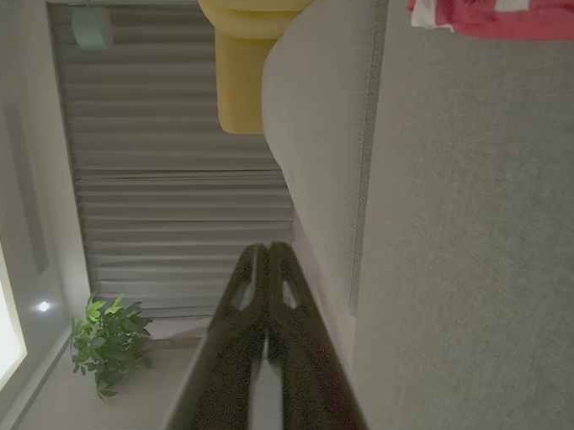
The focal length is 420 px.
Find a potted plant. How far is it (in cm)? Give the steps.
Pixel: (112, 334)
Edges: (111, 304), (111, 395)
Size in the image = 395 − 304 = 91 px
Actual size ≈ 74.7 cm
Distance from the camera = focal length × actual size ÷ size in the image = 420 × 74.7 ÷ 91 = 344.8 cm
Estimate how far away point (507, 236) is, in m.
0.182
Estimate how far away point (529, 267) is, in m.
0.169
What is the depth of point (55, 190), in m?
3.779
